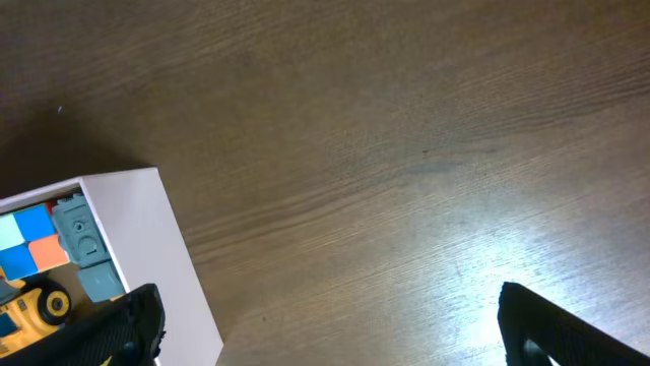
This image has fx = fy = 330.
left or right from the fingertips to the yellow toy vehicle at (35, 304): left
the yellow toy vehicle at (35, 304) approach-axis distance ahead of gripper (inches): 5.3
